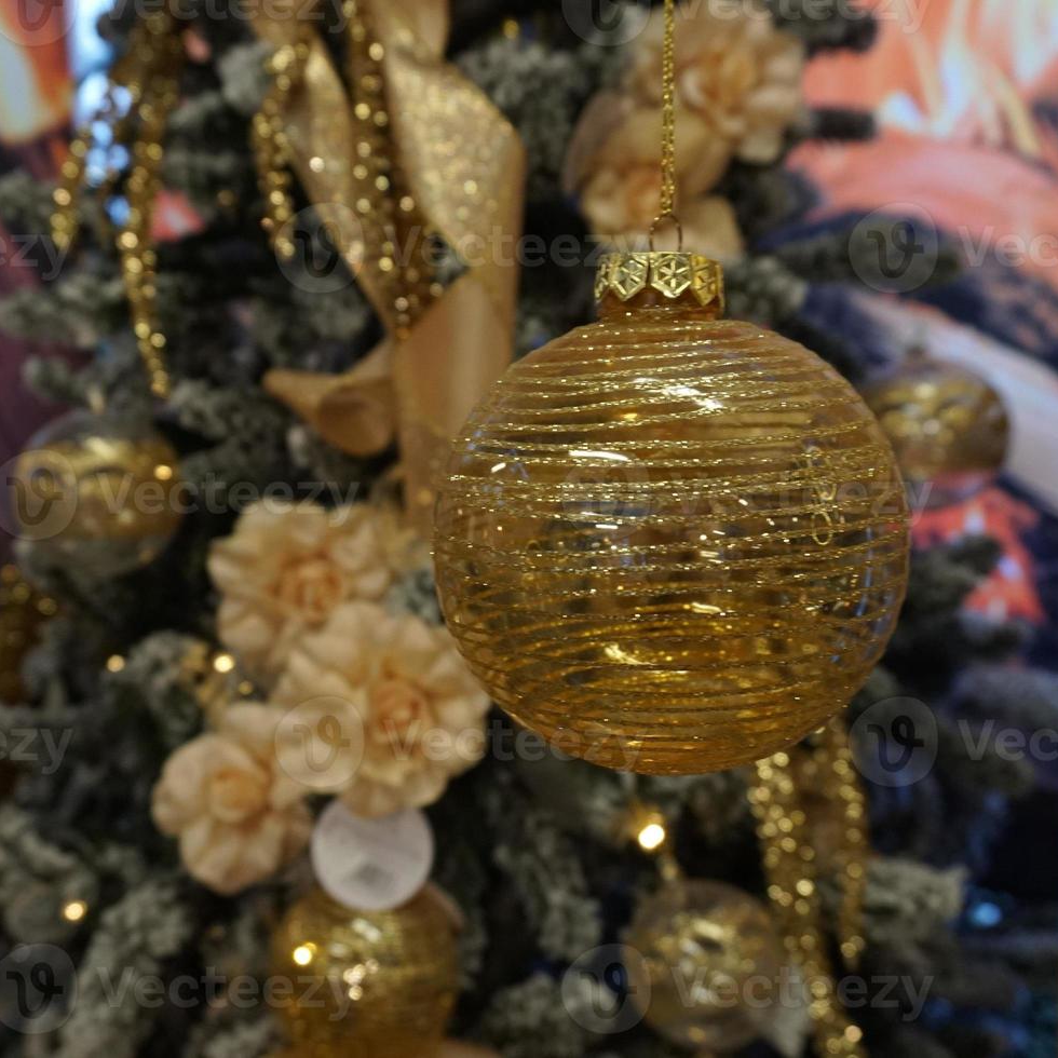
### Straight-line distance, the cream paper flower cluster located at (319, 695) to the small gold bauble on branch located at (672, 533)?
178 mm

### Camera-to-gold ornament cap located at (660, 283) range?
377 mm

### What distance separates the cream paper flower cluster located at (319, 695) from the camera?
512 mm

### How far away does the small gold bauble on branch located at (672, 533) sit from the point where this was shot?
355 mm

